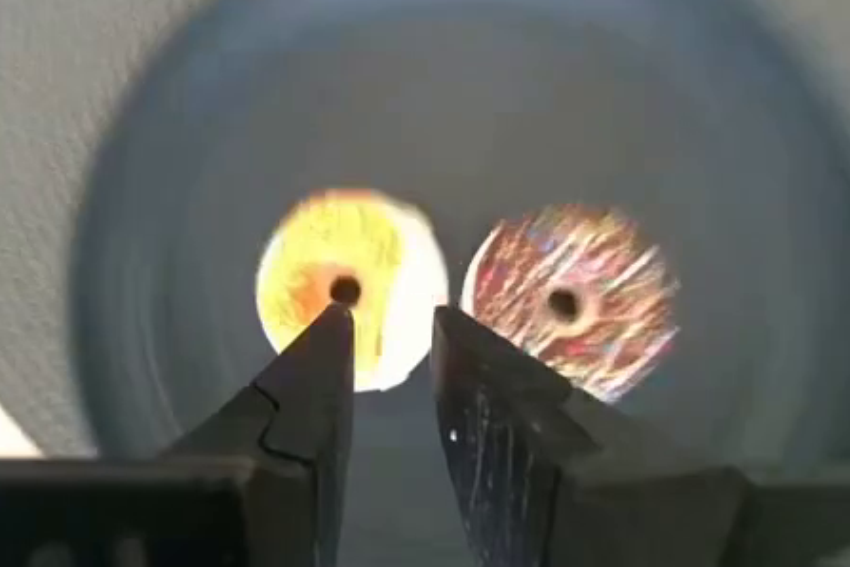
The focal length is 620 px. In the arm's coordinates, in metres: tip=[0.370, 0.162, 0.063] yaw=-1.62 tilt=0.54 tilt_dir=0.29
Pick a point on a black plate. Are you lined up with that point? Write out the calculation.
Black plate: at (485, 63)
Spot straight below the gripper: (417, 344)
Gap right in the image ≈ 0.018 m
Gap up in the image ≈ 0.076 m
Image right, in the arm's axes = (cos(yaw), sin(yaw)) = (cos(-1.62), sin(-1.62)) = (-0.049, -0.999)
Image up, in the arm's axes = (-sin(yaw), cos(yaw)) = (0.999, -0.049)
Move = gap right × image right + gap up × image up = 0.018 × (-0.049, -0.999) + 0.076 × (0.999, -0.049) = (0.075, -0.022) m
New position = tip + move = (0.370, 0.162) + (0.075, -0.022) = (0.445, 0.140) m
Length of the move = √(0.075² + (-0.022)²) = 0.078 m
Lined up (within 0.02 m)? 0.078 ≥ 0.02, so no
